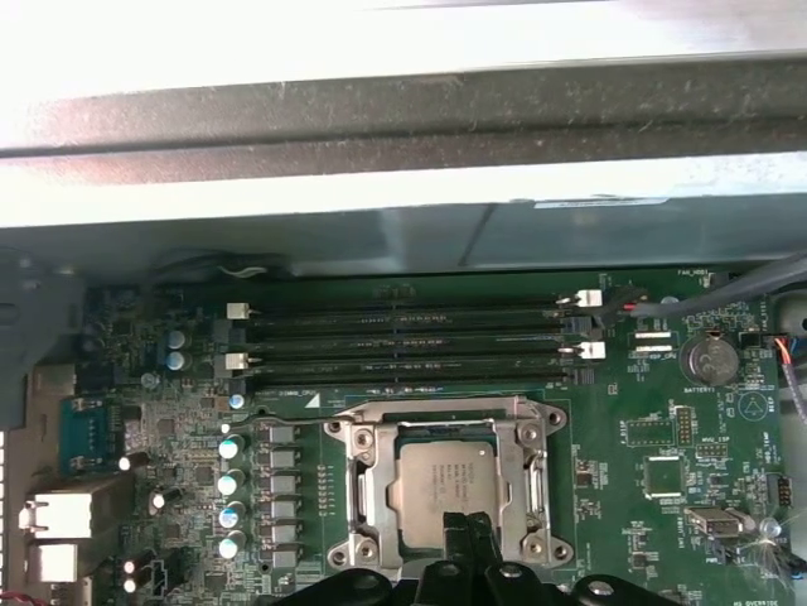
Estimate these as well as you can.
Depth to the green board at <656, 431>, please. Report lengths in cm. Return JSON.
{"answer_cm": 21.2}
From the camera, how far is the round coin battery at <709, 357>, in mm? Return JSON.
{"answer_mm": 207}
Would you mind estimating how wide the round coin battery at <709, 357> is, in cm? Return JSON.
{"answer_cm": 2.2}
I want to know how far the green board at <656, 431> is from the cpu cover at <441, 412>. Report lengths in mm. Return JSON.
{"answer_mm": 92}
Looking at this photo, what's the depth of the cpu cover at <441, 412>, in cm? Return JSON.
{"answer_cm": 21.4}
